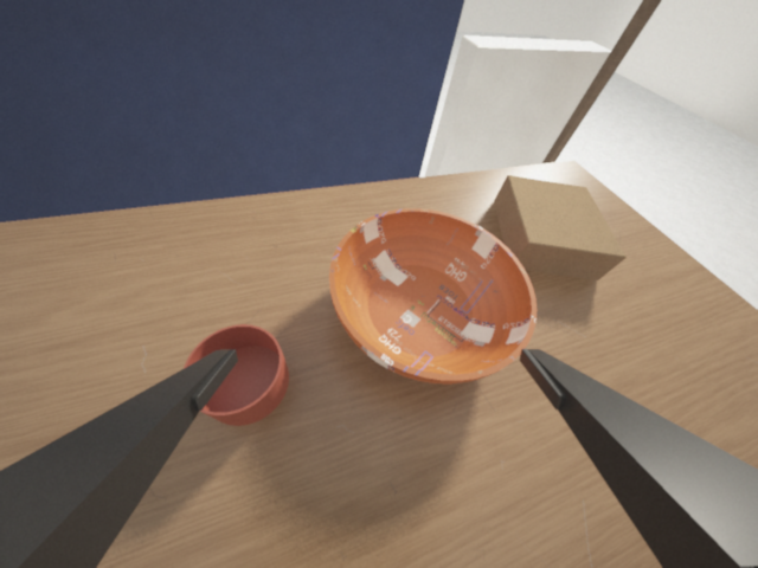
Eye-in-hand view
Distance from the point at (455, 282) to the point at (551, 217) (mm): 95
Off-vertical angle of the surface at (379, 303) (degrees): 90
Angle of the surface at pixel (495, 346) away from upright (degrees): 36
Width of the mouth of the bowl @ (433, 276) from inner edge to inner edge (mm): 114
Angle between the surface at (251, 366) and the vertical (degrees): 90
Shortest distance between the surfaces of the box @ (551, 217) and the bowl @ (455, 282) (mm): 27
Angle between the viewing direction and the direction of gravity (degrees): 36
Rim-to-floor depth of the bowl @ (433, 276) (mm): 33
